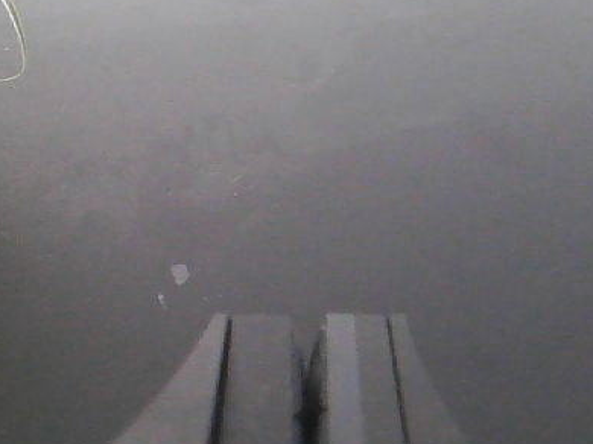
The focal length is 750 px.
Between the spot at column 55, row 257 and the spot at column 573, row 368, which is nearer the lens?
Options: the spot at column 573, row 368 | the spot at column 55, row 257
the spot at column 573, row 368
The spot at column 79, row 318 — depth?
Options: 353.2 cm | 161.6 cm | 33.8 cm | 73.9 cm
33.8 cm
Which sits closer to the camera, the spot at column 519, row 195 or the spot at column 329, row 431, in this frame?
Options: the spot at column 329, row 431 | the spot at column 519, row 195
the spot at column 329, row 431
